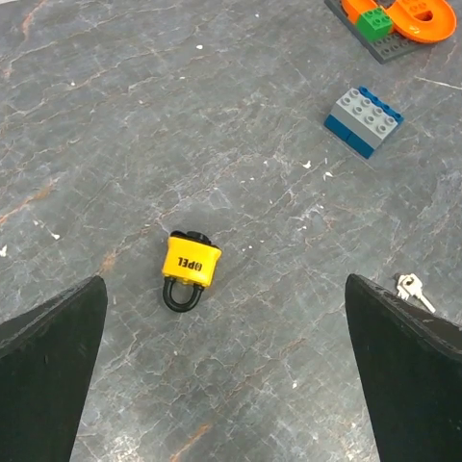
[request] Quick one: the little yellow padlock relative to the gripper fingertips, in cm, axes x right, y down, z forward?
[reply] (-3.0, 0.2, 21.9)
[request] Relative to the camera, what is the 3D location of the key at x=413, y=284? Give three values in cm along the axes x right, y down, z forward.
[reply] (18.0, 5.1, 40.6)
